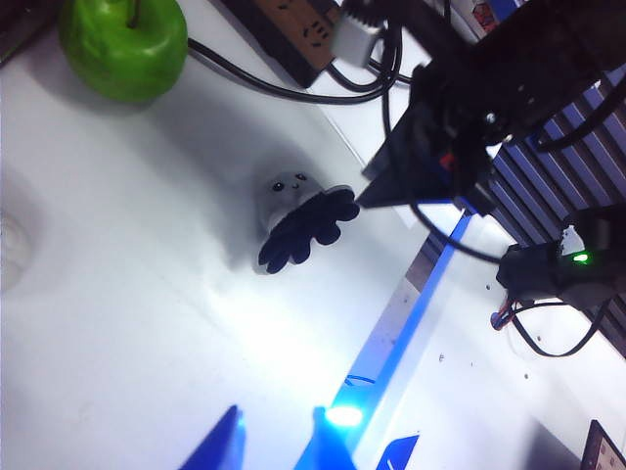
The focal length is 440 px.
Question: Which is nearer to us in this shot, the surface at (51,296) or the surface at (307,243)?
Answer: surface at (51,296)

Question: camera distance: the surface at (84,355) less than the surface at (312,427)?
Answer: yes

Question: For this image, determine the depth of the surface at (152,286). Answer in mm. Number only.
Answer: 320

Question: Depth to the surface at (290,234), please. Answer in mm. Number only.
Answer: 339

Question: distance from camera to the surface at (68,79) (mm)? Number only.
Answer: 319

